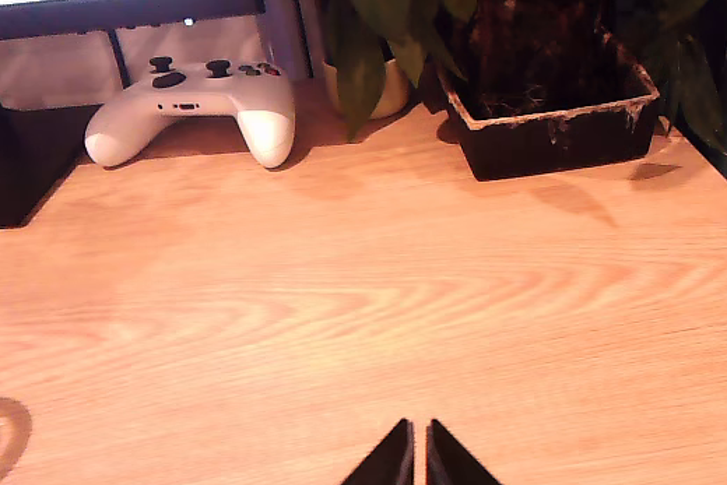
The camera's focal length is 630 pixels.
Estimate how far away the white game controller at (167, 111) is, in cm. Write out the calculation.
Actual span: about 15.1 cm
Edges: (98, 111), (294, 113)
Apparent span = sqrt((294 - 98)^2 + (113 - 111)^2) = 196 px
Depth = focal length * actual span / apparent span = 630 * 15.1 / 196 = 48.5 cm
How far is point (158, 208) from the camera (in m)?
0.428
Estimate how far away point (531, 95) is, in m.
0.461
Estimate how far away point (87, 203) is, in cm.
44.2
